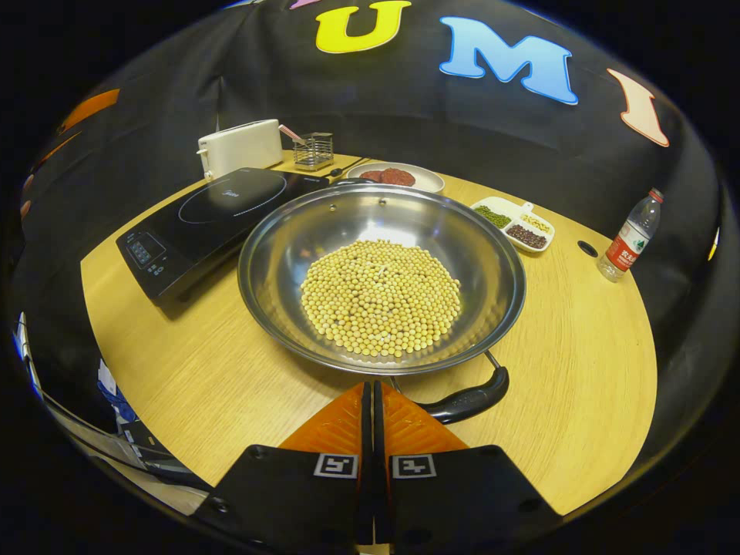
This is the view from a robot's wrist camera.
The range from the camera to point 387,435 is 87 millimeters.
In this image, the depth of the divided dish @ 518,227 is roughly 399 millimeters.
Between the wide steel pot @ 278,270 and the white toaster @ 240,146, the more distant from the lens is the white toaster.
From the camera's viewpoint, the closer of point 301,105 and the black induction cooktop @ 210,223 is the black induction cooktop @ 210,223.
The Euclidean distance from the black induction cooktop @ 210,223 to the white toaster @ 240,146 measures 351 millimeters.
